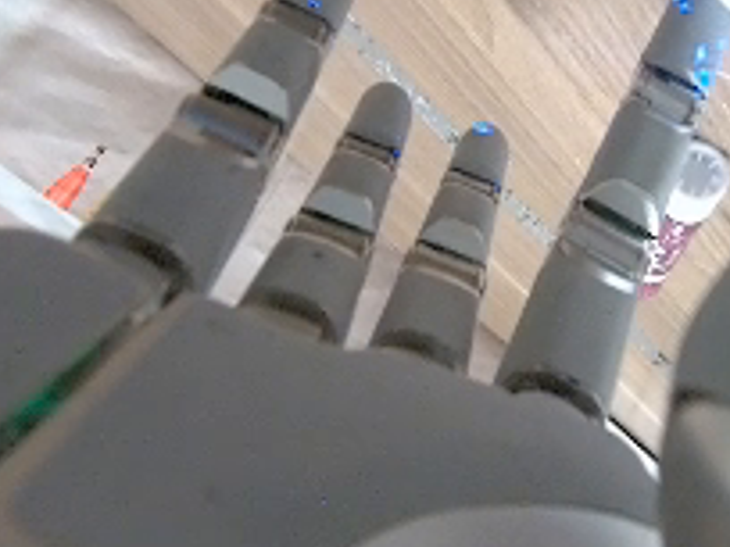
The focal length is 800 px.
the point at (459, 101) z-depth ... 30 centimetres
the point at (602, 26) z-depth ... 19 centimetres
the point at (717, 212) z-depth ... 24 centimetres
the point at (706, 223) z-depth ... 25 centimetres
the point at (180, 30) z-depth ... 46 centimetres
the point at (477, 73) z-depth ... 27 centimetres
